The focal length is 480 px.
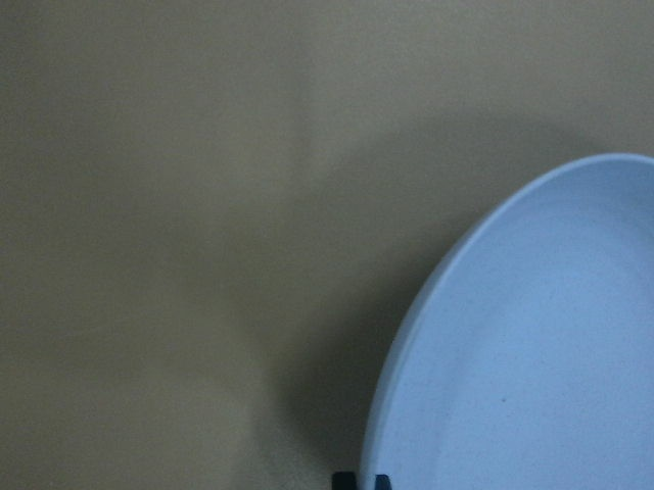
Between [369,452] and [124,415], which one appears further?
[124,415]

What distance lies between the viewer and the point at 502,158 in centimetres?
20.5

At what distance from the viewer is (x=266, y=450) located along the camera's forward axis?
0.624 feet

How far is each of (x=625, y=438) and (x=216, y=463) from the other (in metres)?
0.183

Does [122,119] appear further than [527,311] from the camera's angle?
No

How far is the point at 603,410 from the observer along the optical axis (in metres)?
0.212

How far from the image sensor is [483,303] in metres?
0.189

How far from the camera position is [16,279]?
0.166 m

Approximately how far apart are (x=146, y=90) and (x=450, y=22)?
124mm

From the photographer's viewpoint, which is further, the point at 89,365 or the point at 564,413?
the point at 564,413

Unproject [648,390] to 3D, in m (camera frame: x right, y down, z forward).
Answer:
(0.149, 0.066, 0.220)

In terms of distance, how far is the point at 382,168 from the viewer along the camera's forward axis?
194mm

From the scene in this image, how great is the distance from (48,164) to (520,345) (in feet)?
0.634

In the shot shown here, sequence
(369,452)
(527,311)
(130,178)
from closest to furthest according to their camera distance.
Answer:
1. (369,452)
2. (130,178)
3. (527,311)

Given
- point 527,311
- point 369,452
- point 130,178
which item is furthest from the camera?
point 527,311

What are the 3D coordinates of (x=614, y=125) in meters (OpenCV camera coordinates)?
(0.132, -0.056, 0.217)

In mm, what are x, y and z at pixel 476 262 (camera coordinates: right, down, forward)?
(58, 6, 184)

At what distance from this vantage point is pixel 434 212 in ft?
0.657

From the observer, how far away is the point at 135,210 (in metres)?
0.174

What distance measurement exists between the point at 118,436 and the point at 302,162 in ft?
0.410

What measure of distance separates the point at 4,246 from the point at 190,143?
0.241 feet

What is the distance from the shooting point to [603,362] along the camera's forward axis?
0.212 m

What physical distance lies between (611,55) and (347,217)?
0.144m
